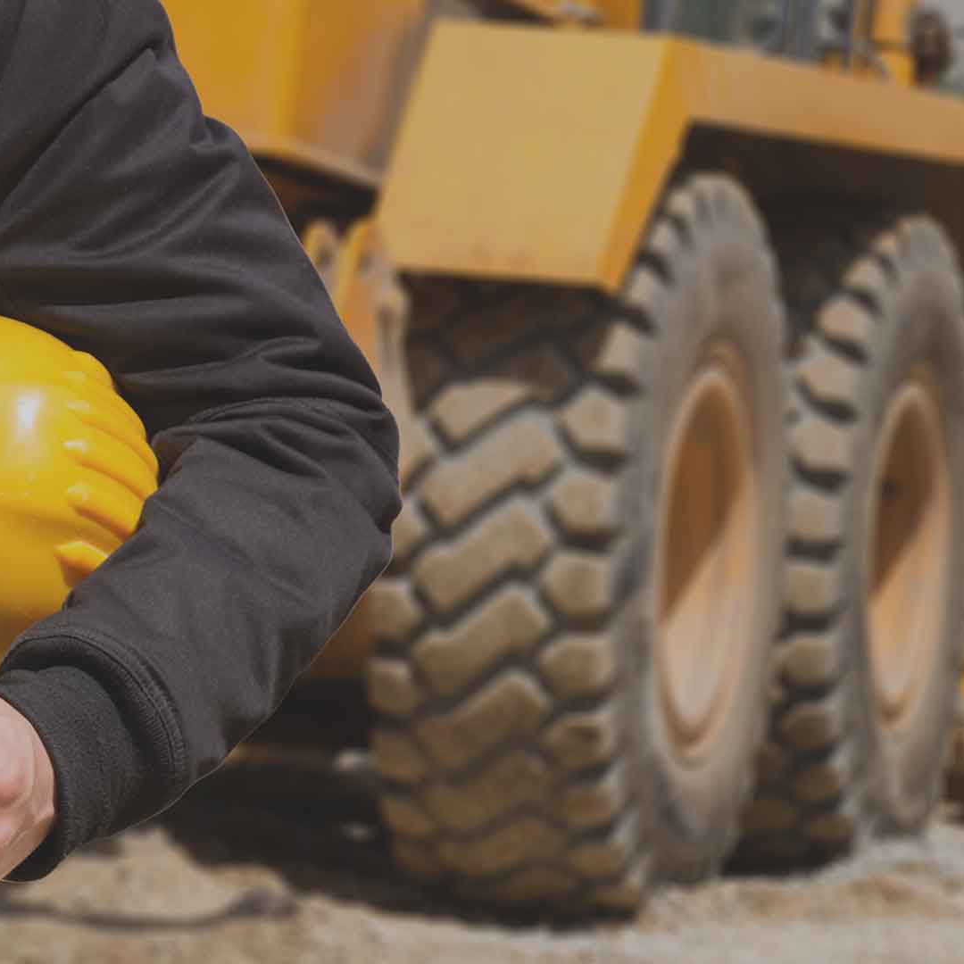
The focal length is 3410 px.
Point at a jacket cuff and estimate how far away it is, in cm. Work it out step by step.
Location: (77, 757)
Endpoints: (60, 666), (92, 839)
Span in the image = √((92 - 60)² + (839 - 666)²) = 176 px
Physical span ≈ 8.1 cm
Depth = focal length · physical span / span in the image = 3410 · 8.1 / 176 = 156.9 cm
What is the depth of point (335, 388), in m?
1.702
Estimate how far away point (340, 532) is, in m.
1.678
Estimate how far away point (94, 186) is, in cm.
167.8
